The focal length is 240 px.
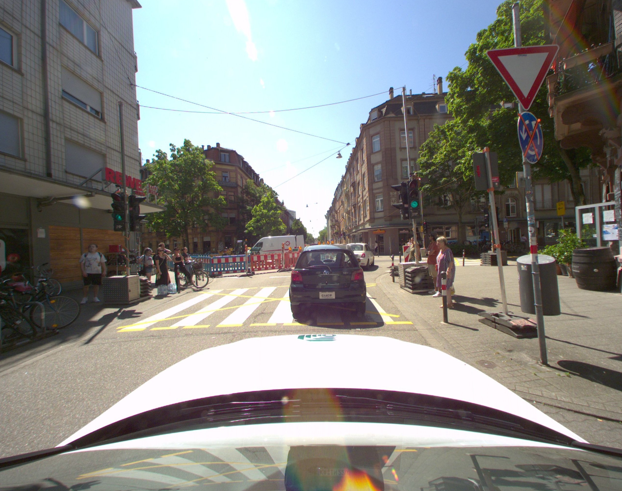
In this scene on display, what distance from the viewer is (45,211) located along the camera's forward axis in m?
8.55

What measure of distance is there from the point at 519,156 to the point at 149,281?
31.7 feet

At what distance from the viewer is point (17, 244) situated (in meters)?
7.77

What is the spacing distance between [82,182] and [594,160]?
649 inches

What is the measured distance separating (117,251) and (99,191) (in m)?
3.59

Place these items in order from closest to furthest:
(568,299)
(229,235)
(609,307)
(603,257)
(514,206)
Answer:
(609,307) → (568,299) → (603,257) → (514,206) → (229,235)

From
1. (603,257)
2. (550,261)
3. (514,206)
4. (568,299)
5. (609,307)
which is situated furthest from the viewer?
(514,206)

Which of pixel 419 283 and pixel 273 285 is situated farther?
pixel 273 285

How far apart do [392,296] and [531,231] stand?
30146mm

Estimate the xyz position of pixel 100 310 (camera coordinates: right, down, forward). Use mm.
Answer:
(-5591, 1698, 6358)

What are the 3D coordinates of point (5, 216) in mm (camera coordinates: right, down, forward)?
(-9576, -900, 7528)

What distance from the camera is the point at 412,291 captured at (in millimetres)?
6869

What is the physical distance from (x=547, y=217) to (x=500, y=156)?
3219 cm

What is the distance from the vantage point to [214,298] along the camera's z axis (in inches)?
283

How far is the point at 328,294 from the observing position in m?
4.69

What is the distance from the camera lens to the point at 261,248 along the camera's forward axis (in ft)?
82.9

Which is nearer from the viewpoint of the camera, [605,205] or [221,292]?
[605,205]

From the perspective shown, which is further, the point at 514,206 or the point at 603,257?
the point at 514,206

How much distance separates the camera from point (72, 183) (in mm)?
9194

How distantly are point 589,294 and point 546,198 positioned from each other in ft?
100

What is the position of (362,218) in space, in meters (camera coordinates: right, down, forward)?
(7.23, -3.74, 32.94)

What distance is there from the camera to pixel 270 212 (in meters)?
34.3

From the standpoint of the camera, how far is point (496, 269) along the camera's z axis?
10130 mm
